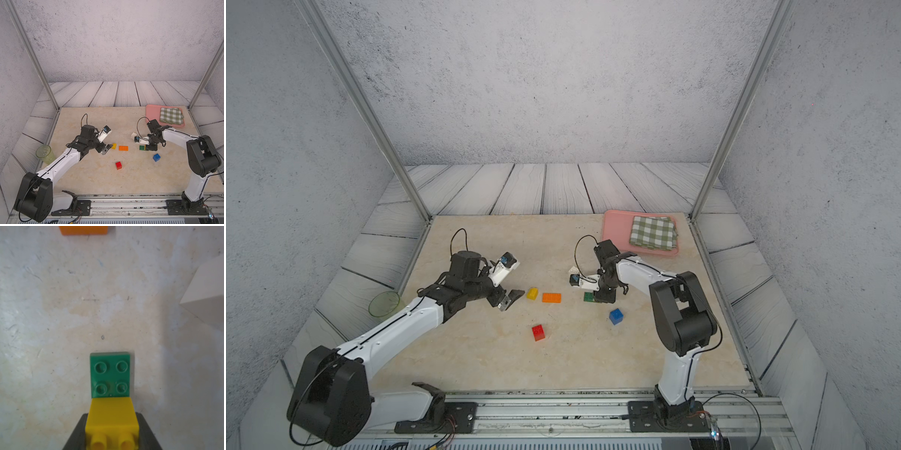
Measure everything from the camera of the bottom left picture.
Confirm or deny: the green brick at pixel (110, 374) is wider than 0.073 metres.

No.

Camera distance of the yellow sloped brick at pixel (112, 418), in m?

Approximately 0.077 metres.

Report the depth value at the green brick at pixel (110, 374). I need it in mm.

Approximately 95 millimetres.

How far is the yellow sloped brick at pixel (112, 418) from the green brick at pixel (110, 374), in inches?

Estimated: 1.1 inches.

